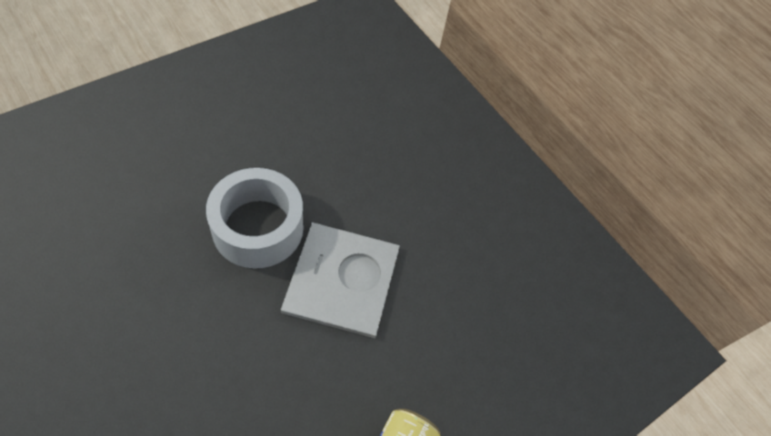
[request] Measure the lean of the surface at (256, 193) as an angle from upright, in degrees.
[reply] 0°
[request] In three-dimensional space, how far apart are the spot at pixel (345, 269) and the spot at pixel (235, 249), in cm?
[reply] 13 cm
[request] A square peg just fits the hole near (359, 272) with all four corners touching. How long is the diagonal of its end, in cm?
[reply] 5 cm
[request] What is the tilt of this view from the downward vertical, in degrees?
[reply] 31°
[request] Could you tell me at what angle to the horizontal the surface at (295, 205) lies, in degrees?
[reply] 0°
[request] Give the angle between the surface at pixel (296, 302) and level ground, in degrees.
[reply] 0°
